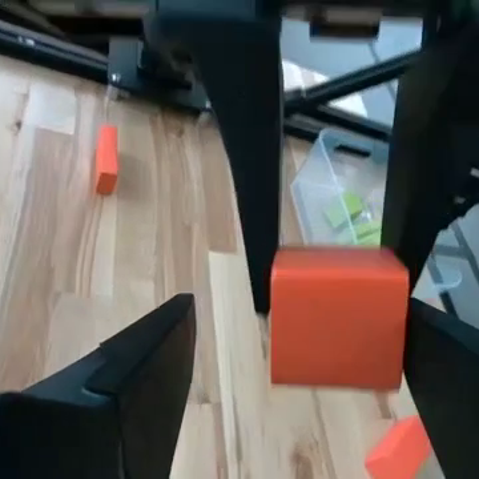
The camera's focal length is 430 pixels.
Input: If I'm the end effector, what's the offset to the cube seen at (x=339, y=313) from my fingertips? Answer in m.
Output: right: 0.006; up: 0.007; back: 0.010
